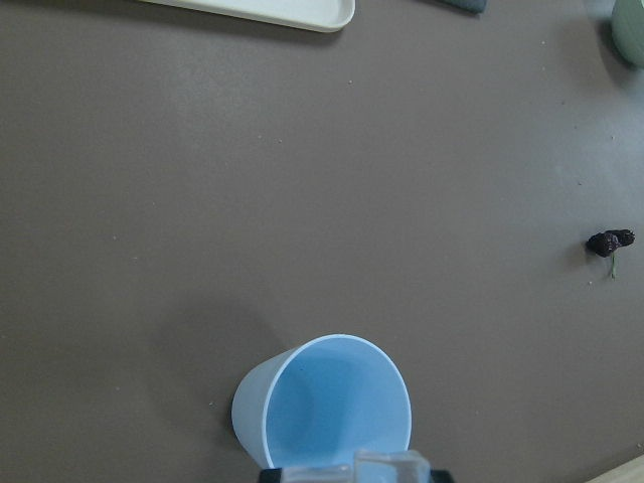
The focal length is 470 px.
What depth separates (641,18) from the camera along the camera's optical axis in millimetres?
557

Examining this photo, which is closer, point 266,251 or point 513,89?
point 266,251

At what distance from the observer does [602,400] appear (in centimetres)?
42.3

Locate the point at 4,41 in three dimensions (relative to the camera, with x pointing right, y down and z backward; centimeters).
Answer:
(-18.1, -11.5, -26.4)

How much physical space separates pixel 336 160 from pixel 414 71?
13.1 cm

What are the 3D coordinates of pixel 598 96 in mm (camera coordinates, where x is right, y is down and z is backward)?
(326, -175, -551)

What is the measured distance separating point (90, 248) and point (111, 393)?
79 millimetres

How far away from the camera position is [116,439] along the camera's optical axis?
24.1 centimetres

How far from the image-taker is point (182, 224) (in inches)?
11.21

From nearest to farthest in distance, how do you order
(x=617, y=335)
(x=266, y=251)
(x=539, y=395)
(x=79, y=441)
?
(x=79, y=441), (x=266, y=251), (x=539, y=395), (x=617, y=335)

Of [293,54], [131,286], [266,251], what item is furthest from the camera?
[293,54]

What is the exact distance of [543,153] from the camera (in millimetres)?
473

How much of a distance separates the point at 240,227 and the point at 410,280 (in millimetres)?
135

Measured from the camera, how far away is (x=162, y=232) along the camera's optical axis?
0.278m

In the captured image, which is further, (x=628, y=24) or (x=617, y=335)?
(x=628, y=24)

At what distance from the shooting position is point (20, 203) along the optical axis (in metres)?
0.248

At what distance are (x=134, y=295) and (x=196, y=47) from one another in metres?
0.174

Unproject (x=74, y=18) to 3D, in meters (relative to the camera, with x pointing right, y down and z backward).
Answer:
(-0.152, -0.138, -0.286)

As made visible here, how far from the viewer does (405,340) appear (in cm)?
33.9

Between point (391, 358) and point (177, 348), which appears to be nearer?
point (177, 348)

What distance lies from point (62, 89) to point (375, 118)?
0.731 feet

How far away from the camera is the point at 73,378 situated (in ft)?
0.784

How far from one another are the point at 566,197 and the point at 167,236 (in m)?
0.392
